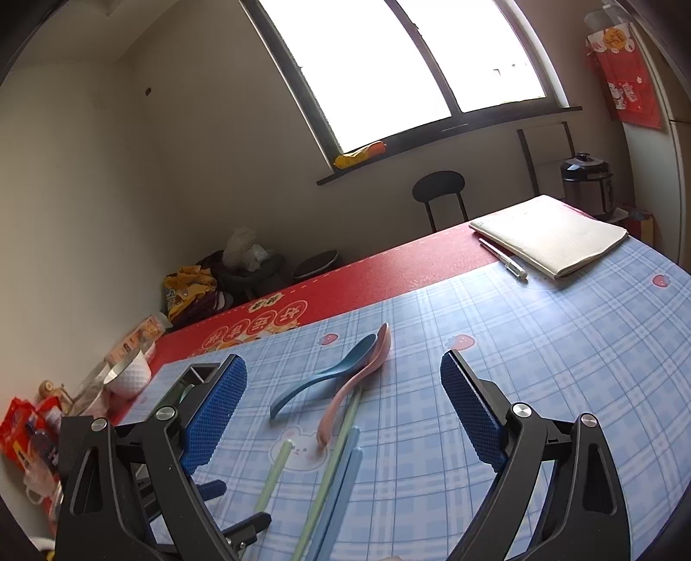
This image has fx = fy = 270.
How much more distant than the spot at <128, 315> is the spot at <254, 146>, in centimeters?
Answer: 31.4 centimetres
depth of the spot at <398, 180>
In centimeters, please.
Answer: 114.0 centimetres
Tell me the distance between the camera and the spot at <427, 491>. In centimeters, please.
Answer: 13.3 centimetres
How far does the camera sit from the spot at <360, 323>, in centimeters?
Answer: 36.5 centimetres
